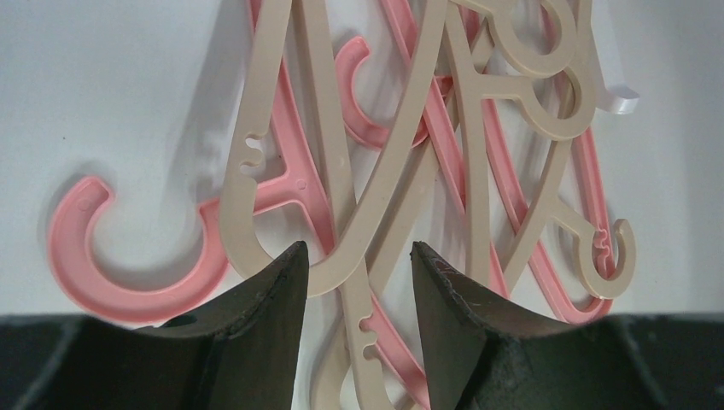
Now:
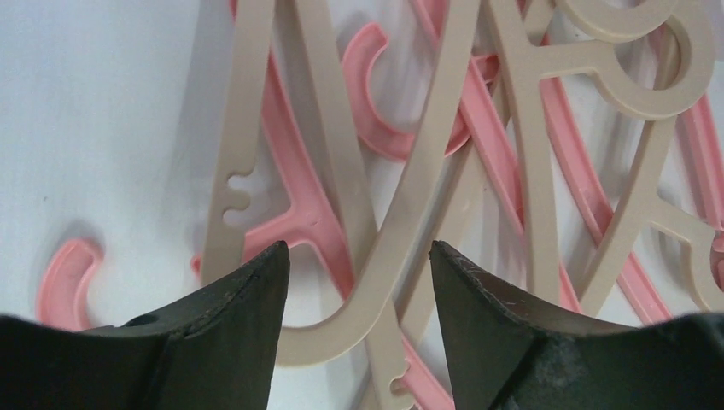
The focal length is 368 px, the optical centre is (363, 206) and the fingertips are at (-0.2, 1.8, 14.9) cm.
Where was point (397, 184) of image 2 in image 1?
[374, 168]
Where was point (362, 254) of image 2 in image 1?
[343, 221]
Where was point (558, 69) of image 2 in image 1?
[494, 93]
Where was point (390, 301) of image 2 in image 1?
[363, 260]
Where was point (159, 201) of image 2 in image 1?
[171, 153]
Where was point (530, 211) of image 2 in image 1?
[471, 199]
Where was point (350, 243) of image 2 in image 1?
[334, 209]
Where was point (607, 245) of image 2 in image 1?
[523, 233]
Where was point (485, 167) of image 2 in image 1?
[438, 160]
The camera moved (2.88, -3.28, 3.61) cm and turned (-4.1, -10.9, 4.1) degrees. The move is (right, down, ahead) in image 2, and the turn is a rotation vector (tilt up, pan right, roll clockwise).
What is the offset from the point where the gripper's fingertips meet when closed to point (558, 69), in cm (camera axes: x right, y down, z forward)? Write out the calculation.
Match in image 1: (494, 93)
Lens distortion: small
Without the rotation = (494, 93) rotated by (4.1, 10.9, -4.1) degrees = (574, 38)
Disparity in y = 38 - 69 = -31 px
Pixels from centre = 38 - 206 = -168 px
Depth = (focal length * move down - pixels from centre * move ahead) / disparity = (368 * (-3.28) - (-168) * 3.61) / (-31) = (-1207.04 - (-606.48)) / (-31) = -600.56 / (-31) = 19.4 cm
Right of the camera = (x - centre x) * depth / focal length = (558 - 363) * 19.4 / 368 = 10.3 cm
Down from the camera = (y - centre y) * depth / focal length = (69 - 206) * 19.4 / 368 = -7.2 cm
From the fingertips = (right, down, depth) - fingertips = (10.3, -7.2, 19.4) - (-0.2, 1.8, 14.9) = (10.5, -9.0, 4.5) cm
Would closing now pinch that exact spot? no
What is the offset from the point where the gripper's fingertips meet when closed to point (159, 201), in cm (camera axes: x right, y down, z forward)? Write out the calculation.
Match in image 1: (171, 153)
Lens distortion: small
Without the rotation = (171, 153) rotated by (4.1, 10.9, -4.1) degrees = (247, 141)
Disparity in x = 247 - 159 = 88 px
Pixels from centre = 247 - 363 = -116 px
Depth = (focal length * move right - pixels from centre * move ahead) / disparity = (368 * 2.88 - (-116) * 3.61) / 88 = (1059.84 - (-418.76)) / 88 = 1478.6 / 88 = 16.8 cm
Right of the camera = (x - centre x) * depth / focal length = (159 - 363) * 16.8 / 368 = -9.3 cm
Down from the camera = (y - centre y) * depth / focal length = (201 - 206) * 16.8 / 368 = -0.2 cm
From the fingertips = (right, down, depth) - fingertips = (-9.3, -0.2, 16.8) - (-0.2, 1.8, 14.9) = (-9.1, -2.0, 1.9) cm
Would closing now pinch that exact spot? no
